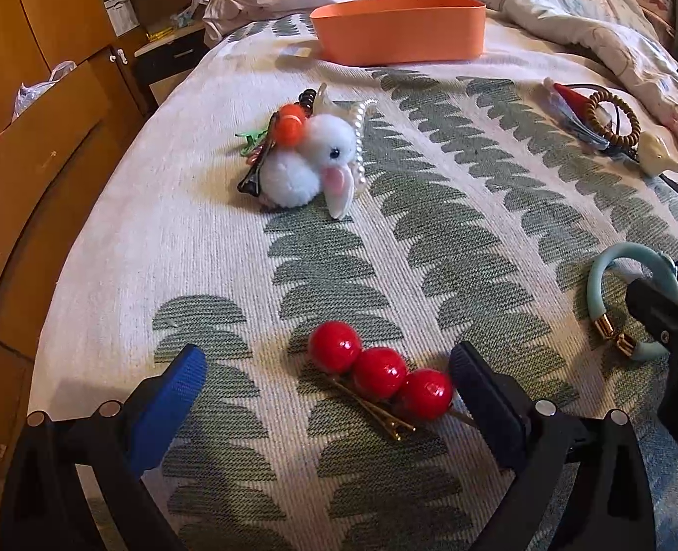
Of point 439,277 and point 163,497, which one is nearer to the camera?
point 163,497

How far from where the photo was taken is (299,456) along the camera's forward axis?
9.6 centimetres

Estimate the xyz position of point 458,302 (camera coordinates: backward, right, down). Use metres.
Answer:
(-0.125, 0.052, 0.012)

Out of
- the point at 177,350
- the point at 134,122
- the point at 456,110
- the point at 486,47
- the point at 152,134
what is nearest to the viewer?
the point at 177,350

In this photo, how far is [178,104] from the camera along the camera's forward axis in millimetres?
287

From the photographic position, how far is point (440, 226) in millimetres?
145

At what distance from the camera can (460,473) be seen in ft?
0.28

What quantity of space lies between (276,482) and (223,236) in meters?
0.12

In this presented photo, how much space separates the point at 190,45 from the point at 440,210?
138.5 cm

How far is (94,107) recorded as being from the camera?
0.62 metres

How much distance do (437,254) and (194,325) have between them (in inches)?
4.55

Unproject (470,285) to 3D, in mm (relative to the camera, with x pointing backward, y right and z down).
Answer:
(-128, 59, 5)

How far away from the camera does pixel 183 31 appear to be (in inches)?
34.43

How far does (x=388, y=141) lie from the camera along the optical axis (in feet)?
0.65

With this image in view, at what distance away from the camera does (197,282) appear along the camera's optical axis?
0.449ft

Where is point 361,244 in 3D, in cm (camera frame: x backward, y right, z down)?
(-14.7, 1.1, -1.5)

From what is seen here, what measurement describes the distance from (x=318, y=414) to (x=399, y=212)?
0.10 m

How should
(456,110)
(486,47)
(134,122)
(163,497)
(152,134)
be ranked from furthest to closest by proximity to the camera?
(134,122)
(486,47)
(152,134)
(456,110)
(163,497)

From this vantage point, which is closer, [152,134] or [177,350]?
[177,350]

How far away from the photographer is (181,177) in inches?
7.29

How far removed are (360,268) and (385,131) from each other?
4.92 inches

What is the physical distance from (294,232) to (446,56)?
0.27 metres

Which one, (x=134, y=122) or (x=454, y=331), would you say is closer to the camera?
(x=454, y=331)
